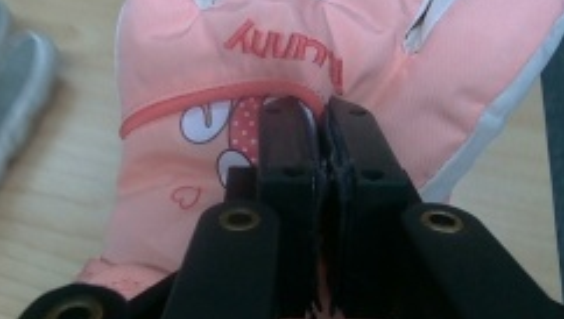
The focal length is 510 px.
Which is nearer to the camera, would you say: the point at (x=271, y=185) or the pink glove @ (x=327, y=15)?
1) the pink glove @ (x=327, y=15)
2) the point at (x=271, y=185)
2
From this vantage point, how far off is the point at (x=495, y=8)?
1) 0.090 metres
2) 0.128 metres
2
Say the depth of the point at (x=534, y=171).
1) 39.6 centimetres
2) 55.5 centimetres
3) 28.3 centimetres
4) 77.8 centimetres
3
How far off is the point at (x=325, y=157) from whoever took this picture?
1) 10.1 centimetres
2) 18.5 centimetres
1
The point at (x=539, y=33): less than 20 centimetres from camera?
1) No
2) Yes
2
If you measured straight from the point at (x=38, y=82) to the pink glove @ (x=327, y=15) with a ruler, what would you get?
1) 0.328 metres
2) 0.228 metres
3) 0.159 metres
3
